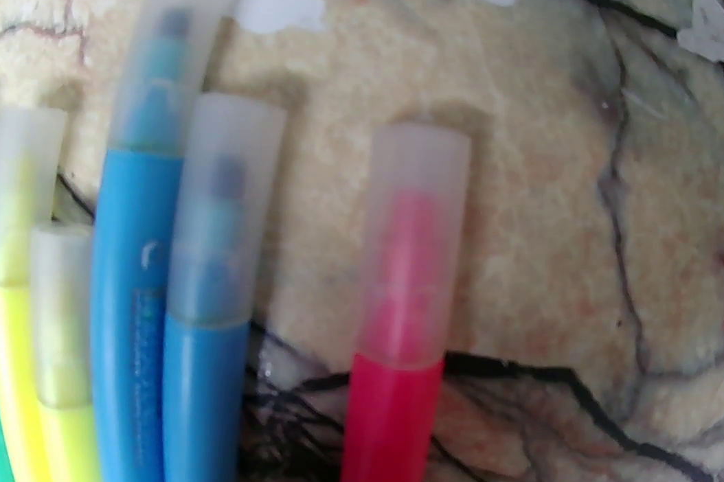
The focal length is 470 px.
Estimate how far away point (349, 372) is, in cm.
8.3
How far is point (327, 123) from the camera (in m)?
0.07
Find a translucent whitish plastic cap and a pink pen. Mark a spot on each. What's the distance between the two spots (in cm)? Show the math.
Translucent whitish plastic cap: pixel (31, 134), depth ≈ 6.5 cm
Pink pen: pixel (418, 176), depth ≈ 6.8 cm
Difference in the image plane ≈ 7.4 cm
Depth difference = 6.8 - 6.5 = 0.3 cm
Distance = √(difference in the image plane² + depth difference²) = √(7.4² + 0.3²) = 7.4 cm
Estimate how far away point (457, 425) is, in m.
0.09
